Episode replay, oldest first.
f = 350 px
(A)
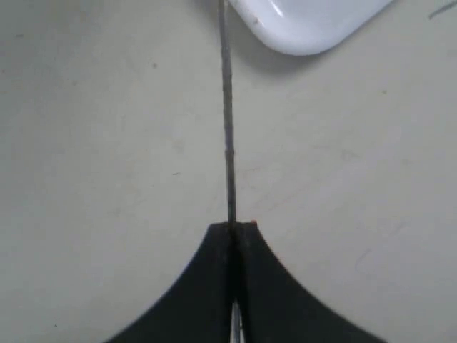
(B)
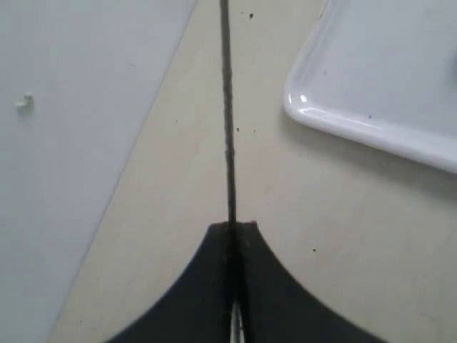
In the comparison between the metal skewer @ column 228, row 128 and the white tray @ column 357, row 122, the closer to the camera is the white tray.
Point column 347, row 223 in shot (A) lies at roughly 7.8 in from the camera.
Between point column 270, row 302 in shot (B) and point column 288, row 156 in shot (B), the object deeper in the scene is point column 288, row 156 in shot (B).
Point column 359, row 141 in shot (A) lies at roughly 7.5 in from the camera.
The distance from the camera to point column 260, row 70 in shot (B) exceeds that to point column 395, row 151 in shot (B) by 4.4 in.
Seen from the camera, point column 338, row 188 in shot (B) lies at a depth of 9.2 in.
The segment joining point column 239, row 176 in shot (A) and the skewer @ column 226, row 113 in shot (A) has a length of 1.5 in.
